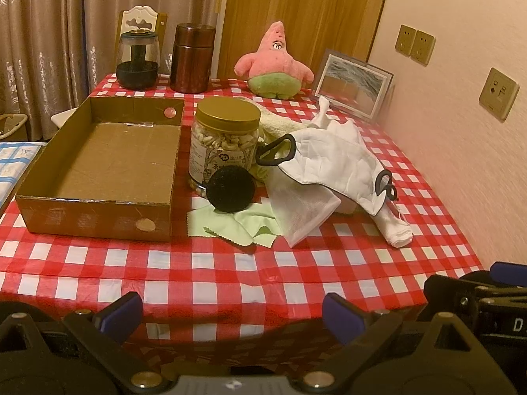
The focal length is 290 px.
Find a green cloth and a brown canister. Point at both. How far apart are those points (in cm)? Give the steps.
Green cloth: at (229, 225), depth ≈ 39.8 cm
Brown canister: at (191, 57), depth ≈ 68.2 cm
Difference in the image plane ≈ 45.3 cm
Depth difference = 68.2 − 39.8 = 28.4 cm
Straight-line distance = √(difference in the image plane² + depth difference²) = √(45.3² + 28.4²) = 53.5 cm
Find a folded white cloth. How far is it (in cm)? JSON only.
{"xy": [394, 227], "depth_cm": 42.1}
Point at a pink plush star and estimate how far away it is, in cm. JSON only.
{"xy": [274, 65], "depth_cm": 70.9}
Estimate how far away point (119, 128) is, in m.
0.562
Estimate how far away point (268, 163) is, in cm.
40.2
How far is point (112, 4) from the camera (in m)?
1.240
